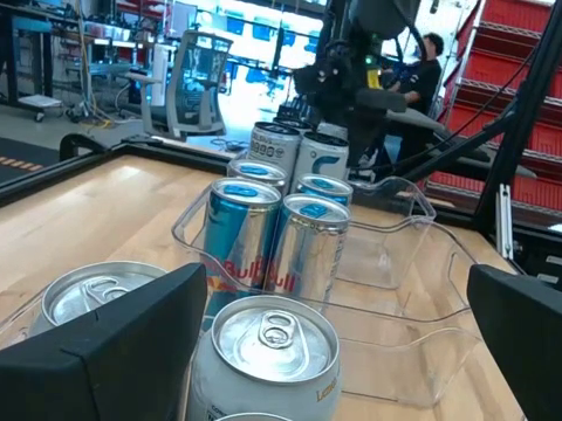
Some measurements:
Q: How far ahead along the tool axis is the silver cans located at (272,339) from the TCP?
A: 1.6 inches.
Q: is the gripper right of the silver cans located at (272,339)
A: Yes.
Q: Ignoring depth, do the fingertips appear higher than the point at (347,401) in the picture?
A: Yes.
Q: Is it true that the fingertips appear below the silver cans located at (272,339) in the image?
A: No.
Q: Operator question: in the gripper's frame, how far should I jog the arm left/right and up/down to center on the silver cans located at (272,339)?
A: 1.0 inches to the left, then 2.0 inches down.
